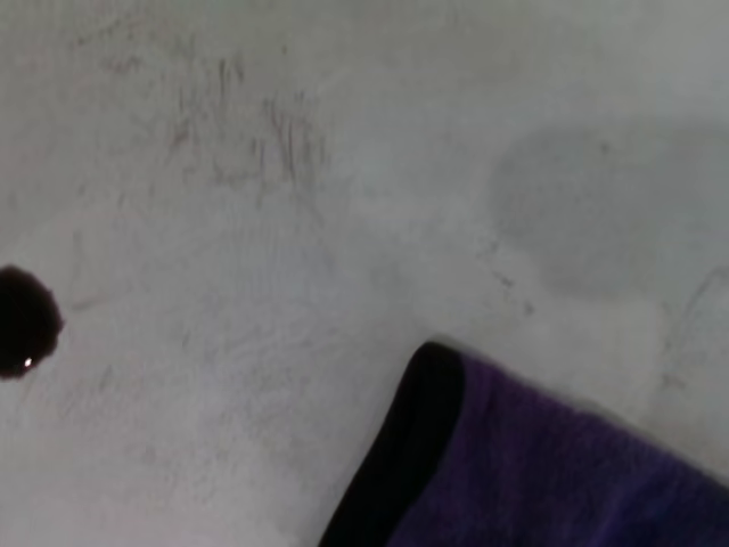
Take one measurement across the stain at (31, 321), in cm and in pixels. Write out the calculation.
Actual size ≈ 2.5 cm
Endpoints: (31, 275), (31, 368)
Apparent size = 368 − 275 = 93 px
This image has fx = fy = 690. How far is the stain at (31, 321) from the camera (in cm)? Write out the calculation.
Depth = focal length × actual size / apparent size = 690 × 2.5 / 93 = 18.5 cm
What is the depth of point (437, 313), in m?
0.191
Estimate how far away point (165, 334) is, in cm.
18.7
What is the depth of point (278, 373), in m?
0.187
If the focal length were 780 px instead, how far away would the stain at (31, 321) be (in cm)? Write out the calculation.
Depth = focal length × actual size / apparent size = 780 × 2.5 / 93 = 21.0 cm
